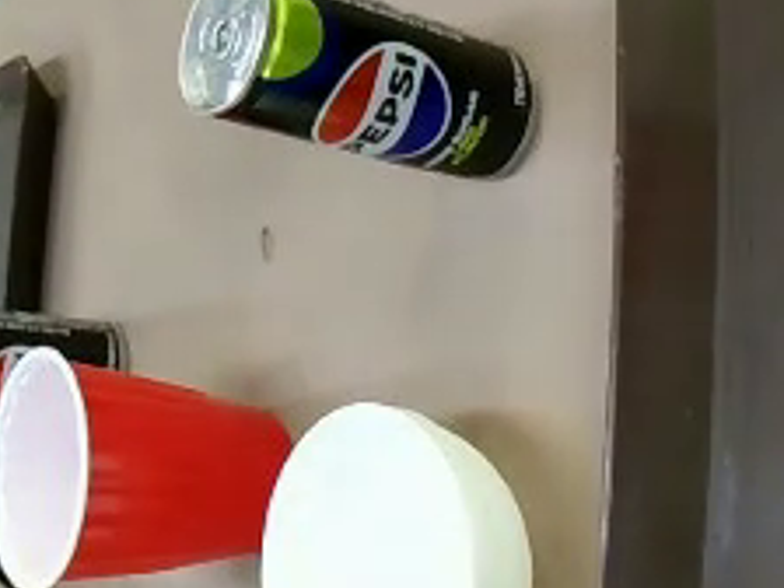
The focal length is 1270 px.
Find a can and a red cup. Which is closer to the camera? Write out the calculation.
Can: pixel (288, 54), depth ≈ 36.6 cm
Red cup: pixel (127, 474), depth ≈ 46.8 cm
Comparison: 36.6 < 46.8
Answer: can
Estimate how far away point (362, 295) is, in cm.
50.0
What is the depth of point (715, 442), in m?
0.349
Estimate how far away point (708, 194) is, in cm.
35.4
